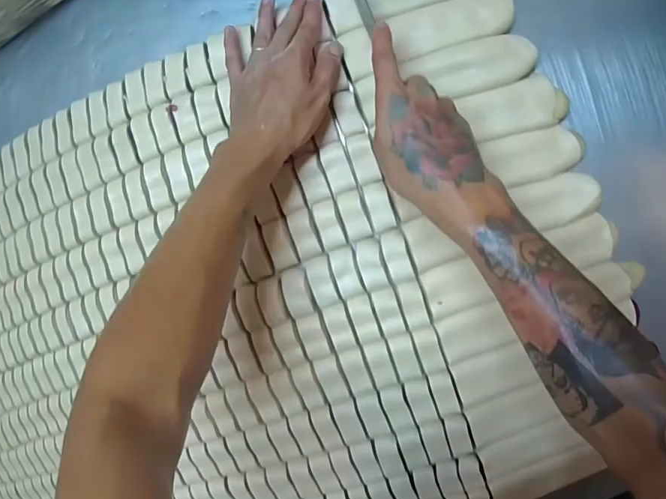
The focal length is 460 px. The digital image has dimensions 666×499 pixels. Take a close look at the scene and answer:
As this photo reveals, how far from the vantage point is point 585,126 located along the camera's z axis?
448 millimetres

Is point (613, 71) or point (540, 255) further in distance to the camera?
point (613, 71)

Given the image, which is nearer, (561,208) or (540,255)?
(540,255)

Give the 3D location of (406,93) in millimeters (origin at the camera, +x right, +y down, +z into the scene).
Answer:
(55, -125, 350)

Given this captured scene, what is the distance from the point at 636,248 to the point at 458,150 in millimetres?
286

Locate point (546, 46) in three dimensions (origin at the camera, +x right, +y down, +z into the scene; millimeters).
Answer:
(229, -238, 447)

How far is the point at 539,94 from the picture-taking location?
428 mm

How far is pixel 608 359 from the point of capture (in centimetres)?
26.3

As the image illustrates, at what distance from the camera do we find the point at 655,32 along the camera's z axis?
42.2 cm

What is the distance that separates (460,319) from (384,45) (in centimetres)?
28.1

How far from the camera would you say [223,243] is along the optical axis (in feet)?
1.11

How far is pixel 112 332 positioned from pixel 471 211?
262mm

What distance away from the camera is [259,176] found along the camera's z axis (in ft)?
1.25

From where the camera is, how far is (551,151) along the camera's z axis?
423mm

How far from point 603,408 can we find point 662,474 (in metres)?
0.07

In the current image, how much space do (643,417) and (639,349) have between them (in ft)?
0.16

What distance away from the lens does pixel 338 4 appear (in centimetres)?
44.6

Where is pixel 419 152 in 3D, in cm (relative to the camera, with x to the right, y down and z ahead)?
(6.3, -7.4, 33.9)

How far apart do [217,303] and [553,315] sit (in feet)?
0.78

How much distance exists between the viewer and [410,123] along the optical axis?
0.34 meters
